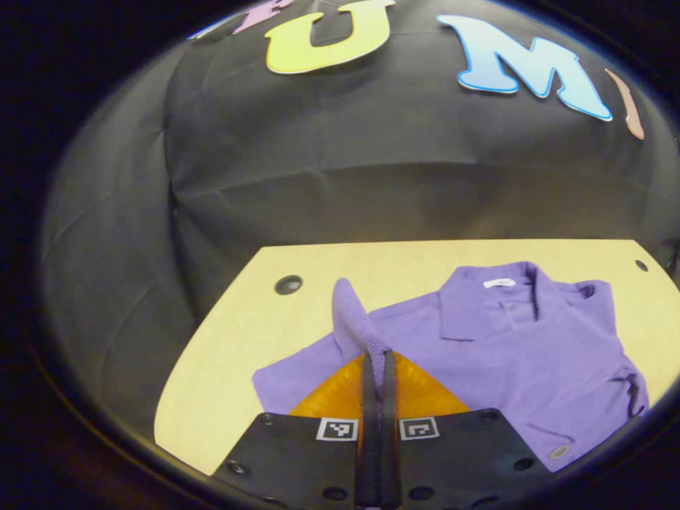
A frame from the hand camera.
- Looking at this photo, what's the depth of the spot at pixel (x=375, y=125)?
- Depth: 14.1in.
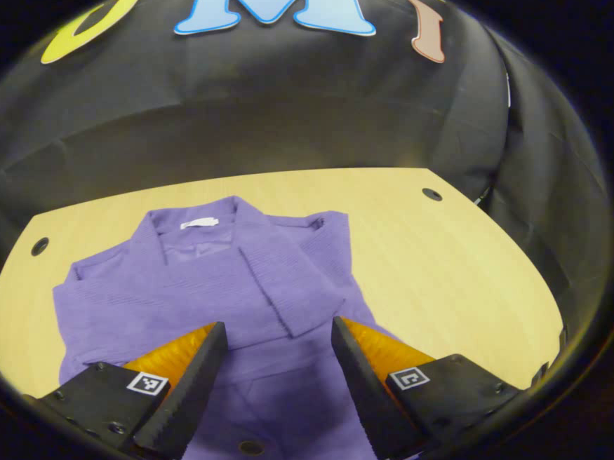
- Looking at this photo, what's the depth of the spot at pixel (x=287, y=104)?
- Depth: 13.9in.
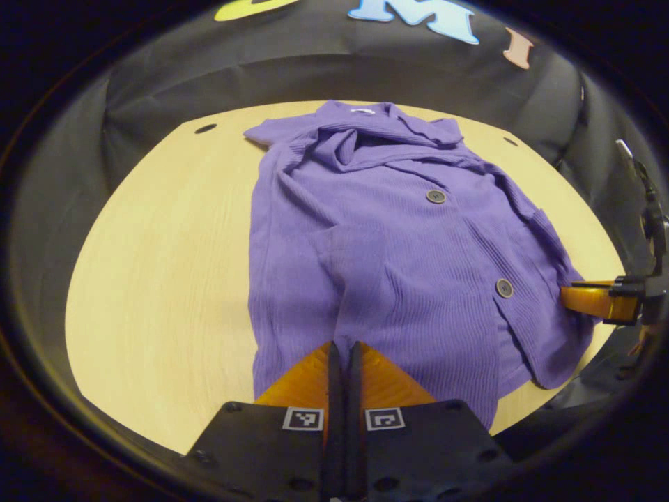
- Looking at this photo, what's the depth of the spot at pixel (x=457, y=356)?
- Depth: 5.3in.
